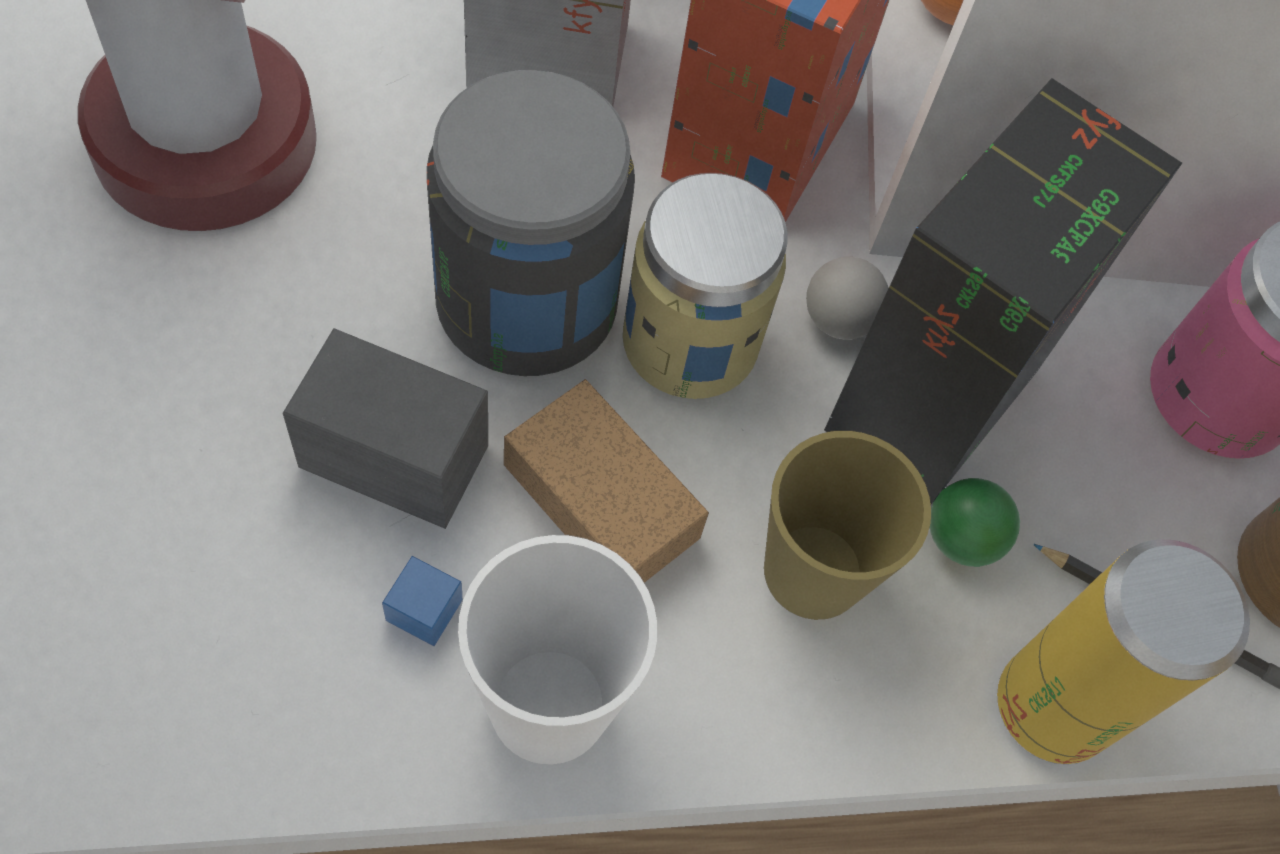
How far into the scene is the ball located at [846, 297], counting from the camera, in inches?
About 26.6 in.
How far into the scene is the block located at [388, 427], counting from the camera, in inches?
About 23.8 in.
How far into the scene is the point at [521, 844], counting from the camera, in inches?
About 46.2 in.
